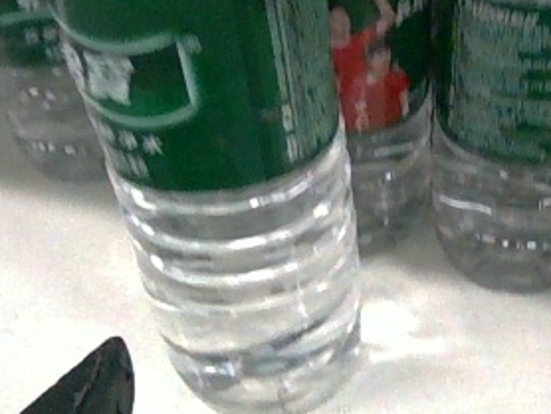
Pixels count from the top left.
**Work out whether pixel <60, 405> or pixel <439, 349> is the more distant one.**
pixel <439, 349>

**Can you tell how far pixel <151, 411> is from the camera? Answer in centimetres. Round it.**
~26cm

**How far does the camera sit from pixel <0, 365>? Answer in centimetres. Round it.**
~29cm

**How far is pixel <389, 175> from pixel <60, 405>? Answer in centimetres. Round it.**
~19cm

